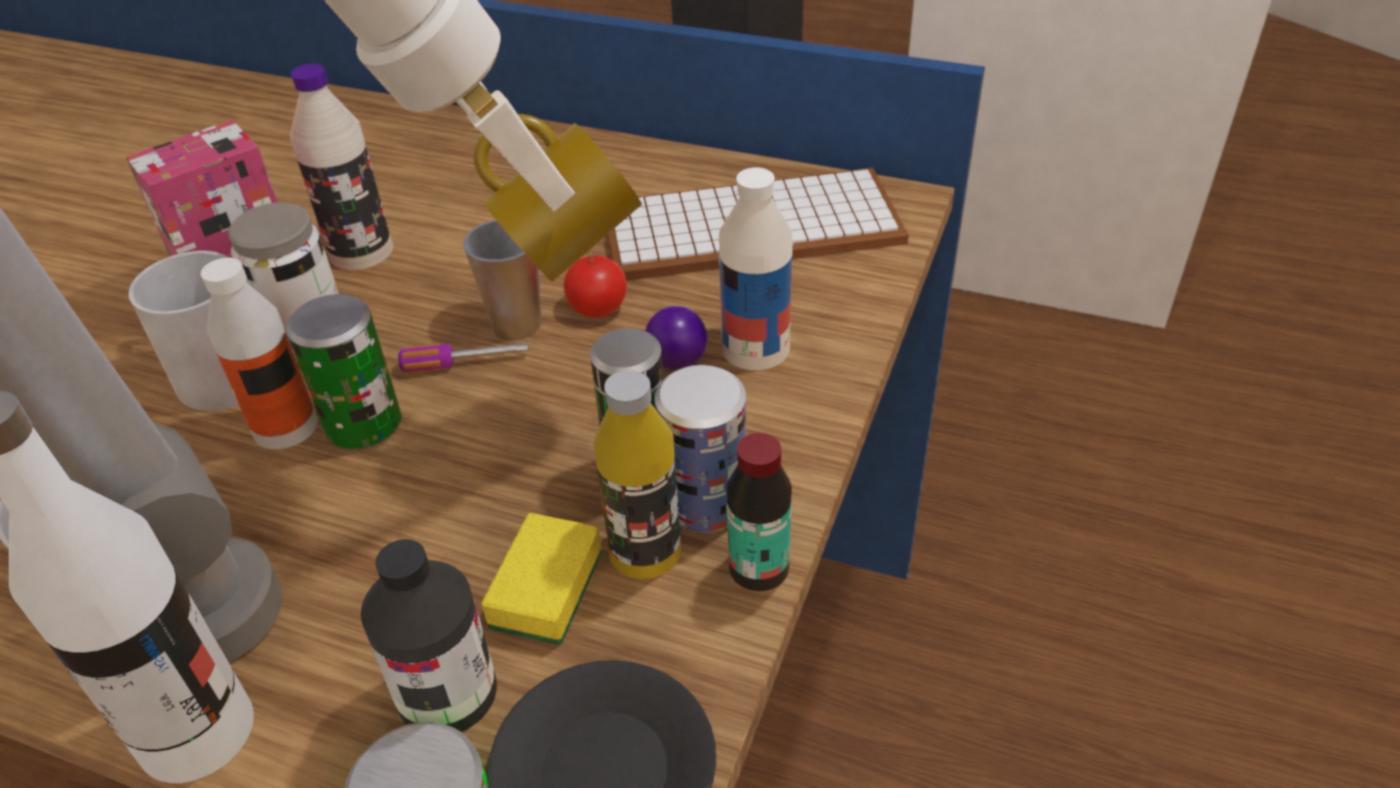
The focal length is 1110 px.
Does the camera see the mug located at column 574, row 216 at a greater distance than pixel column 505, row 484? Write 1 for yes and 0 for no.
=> 0
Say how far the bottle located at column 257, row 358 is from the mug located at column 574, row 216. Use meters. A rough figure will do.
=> 0.30 m
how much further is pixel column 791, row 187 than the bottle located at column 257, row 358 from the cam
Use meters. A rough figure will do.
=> 0.30 m
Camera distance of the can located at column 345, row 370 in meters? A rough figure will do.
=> 0.88 m
